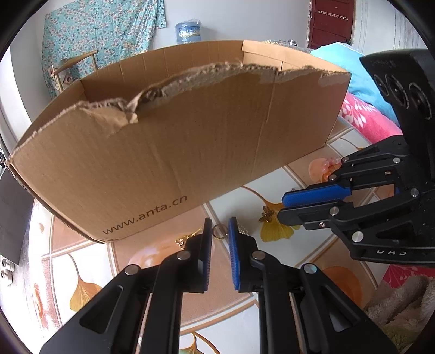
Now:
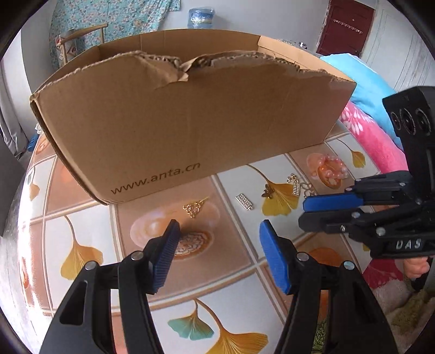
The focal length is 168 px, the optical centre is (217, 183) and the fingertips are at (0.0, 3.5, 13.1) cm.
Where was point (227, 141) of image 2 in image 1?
[211, 169]
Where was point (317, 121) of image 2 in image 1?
[314, 125]
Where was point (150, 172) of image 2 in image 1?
[134, 211]
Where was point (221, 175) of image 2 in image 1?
[214, 203]
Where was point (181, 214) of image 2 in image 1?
[174, 249]
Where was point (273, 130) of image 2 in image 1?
[264, 146]
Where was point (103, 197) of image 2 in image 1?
[97, 238]
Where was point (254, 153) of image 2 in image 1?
[247, 173]
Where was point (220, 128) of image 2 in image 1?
[198, 158]
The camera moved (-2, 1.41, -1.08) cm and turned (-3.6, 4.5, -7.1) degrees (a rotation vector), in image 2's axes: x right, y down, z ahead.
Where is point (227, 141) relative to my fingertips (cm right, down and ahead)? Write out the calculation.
In image 1: (211, 169)
Lens distortion: small
With the camera's turn undone = (211, 169) rotated by (3.6, -4.5, 7.1) degrees = (200, 157)
Parallax in x = 200 − 227 = -27 px
Pixels from centre = 200 − 217 = -17 px
Depth = (focal length × move right − pixels from centre × move ahead) / parallax = (168 × (-2) − (-17) × (-1.08)) / (-27) = (-336 − 18.36) / (-27) = -354.36 / (-27) = 13.1 cm
Right of the camera = (x − centre x) × depth / focal length = (227 − 217) × 13.1 / 168 = 0.8 cm
Down from the camera = (y − centre y) × depth / focal length = (141 − 183) × 13.1 / 168 = -3.3 cm
From the fingertips = (right, down, depth) − fingertips = (0.8, -3.3, 13.1) − (0.0, 3.5, 13.1) = (0.8, -6.8, 0.0) cm
Would the fingertips close on that exact spot? no
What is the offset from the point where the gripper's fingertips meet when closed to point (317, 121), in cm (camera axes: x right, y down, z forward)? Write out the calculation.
In image 1: (314, 125)
Lens distortion: too large to triangulate
Depth by eye ≈ 16.0 cm
Right of the camera ≈ 11.5 cm
Down from the camera ≈ -7.2 cm
From the fingertips = (right, down, depth) − fingertips = (11.5, -7.2, 16.0) − (0.0, 3.5, 13.1) = (11.5, -10.7, 2.9) cm
Would the fingertips close on that exact spot? no
